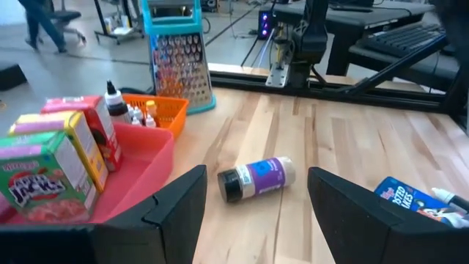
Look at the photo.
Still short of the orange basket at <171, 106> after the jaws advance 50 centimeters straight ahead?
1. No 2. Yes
1
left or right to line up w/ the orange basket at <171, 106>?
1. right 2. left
2
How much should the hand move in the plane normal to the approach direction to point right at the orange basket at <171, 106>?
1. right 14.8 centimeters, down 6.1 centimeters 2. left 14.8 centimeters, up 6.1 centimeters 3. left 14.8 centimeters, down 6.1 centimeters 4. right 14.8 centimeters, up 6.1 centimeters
3
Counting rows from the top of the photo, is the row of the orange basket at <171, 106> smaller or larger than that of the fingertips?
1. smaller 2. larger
1
